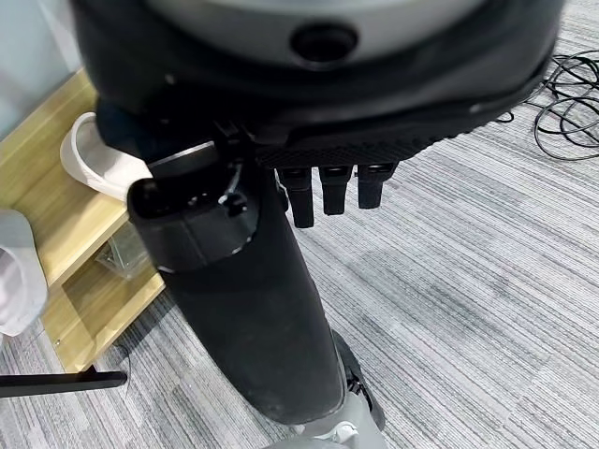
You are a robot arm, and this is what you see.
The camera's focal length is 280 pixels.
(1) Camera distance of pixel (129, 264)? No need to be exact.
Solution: 0.58m.
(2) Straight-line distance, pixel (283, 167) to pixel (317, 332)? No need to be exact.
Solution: 0.04m.
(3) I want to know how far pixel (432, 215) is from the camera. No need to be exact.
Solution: 0.60m.
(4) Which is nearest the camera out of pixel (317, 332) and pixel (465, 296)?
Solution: Pixel (317, 332).
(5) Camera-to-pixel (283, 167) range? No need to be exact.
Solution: 0.07m.
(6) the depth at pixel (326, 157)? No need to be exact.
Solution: 0.07m.
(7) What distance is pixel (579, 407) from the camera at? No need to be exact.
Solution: 0.42m.
